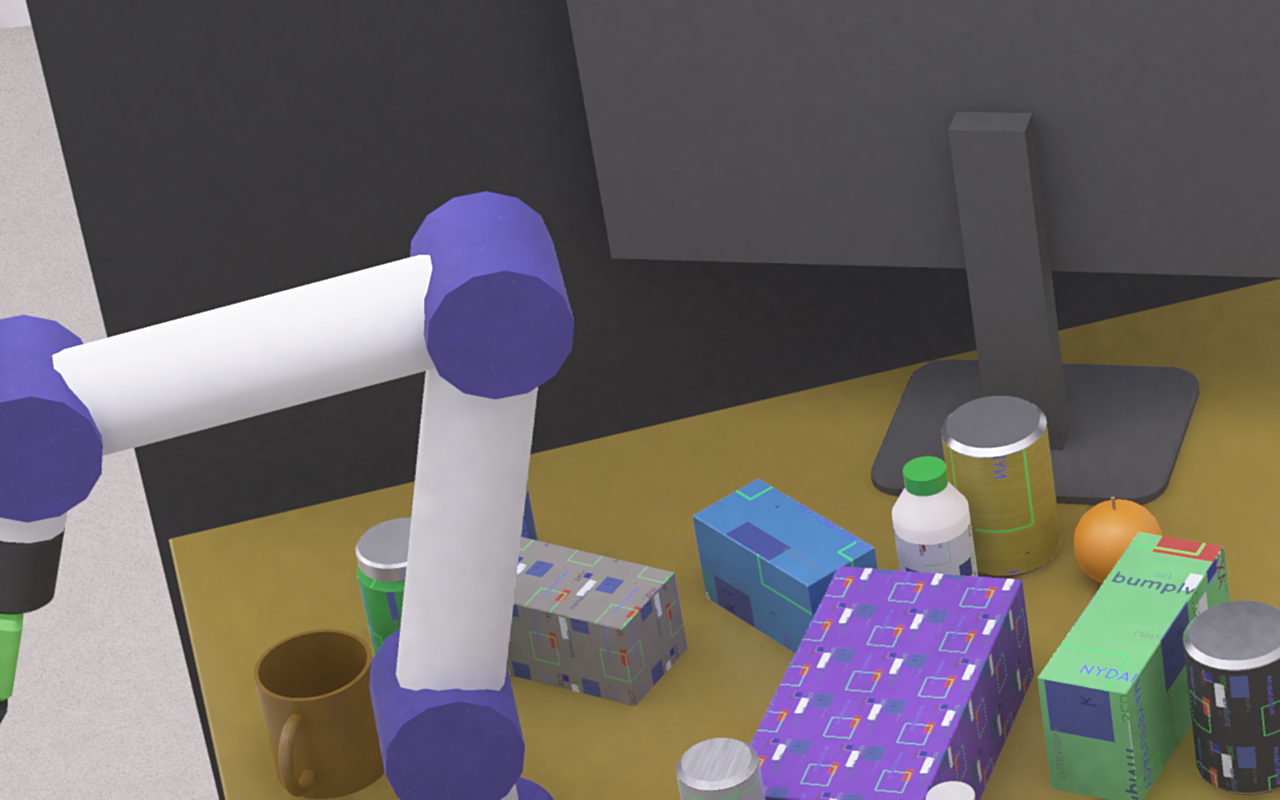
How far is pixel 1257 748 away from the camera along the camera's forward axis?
10.686ft

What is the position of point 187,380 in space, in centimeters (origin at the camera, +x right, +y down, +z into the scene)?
(-28.0, -1.2, 309.1)

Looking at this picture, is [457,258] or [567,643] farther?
[567,643]

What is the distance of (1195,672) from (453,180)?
73.6cm

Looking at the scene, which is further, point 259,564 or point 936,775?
point 259,564

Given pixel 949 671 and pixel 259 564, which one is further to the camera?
pixel 259 564

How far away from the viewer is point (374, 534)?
3.461m

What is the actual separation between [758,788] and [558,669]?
341 mm

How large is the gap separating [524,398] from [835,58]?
515 millimetres

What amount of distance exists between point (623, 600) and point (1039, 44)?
0.483m

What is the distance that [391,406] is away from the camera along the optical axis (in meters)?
3.759

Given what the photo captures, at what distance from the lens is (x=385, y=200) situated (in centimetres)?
366.7

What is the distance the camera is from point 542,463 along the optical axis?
12.264 feet

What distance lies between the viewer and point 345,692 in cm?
338.8

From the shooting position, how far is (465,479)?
314.1cm

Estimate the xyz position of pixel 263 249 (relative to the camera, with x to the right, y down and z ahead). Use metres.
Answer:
(-0.276, -0.110, 3.668)

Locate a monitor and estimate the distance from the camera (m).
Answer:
(956, 176), 3.525 m

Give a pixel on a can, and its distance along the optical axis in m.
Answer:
(1004,482), 3.480 m

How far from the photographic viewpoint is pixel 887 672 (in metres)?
3.318
